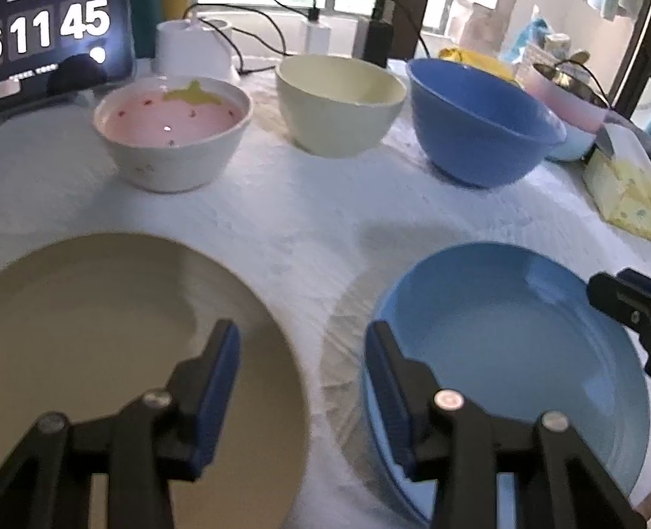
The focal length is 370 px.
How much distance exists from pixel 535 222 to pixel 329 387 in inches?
10.18

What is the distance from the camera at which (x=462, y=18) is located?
5.763 feet

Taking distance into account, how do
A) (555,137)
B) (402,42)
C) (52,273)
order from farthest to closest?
1. (402,42)
2. (555,137)
3. (52,273)

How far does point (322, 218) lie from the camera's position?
26.5 cm

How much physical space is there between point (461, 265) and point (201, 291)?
159 mm

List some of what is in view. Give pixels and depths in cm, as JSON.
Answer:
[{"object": "beige plate", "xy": [62, 332], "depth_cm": 16.3}, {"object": "tablet clock", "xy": [38, 38], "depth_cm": 25.4}, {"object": "cream bowl", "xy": [338, 104], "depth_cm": 25.9}, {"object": "pink strawberry bowl", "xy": [173, 134], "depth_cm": 28.3}, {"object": "big blue bowl", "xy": [482, 128], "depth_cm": 24.7}, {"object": "blue plate", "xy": [500, 332], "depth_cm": 21.4}]

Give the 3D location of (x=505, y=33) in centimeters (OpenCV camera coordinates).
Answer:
(119.2, -143.8, 181.0)

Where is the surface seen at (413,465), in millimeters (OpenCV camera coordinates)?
(20, 44, 70)

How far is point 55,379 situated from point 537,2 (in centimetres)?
273.8

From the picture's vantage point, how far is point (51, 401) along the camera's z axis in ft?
0.453

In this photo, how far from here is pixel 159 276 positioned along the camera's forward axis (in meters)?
0.192

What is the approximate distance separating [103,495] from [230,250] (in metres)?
0.164

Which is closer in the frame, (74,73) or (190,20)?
(74,73)

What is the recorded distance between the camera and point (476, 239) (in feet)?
0.923

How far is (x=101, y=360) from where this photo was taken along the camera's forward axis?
16.1 centimetres

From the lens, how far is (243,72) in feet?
1.343

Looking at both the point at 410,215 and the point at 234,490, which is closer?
the point at 234,490

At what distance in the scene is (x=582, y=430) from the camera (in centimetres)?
17.1
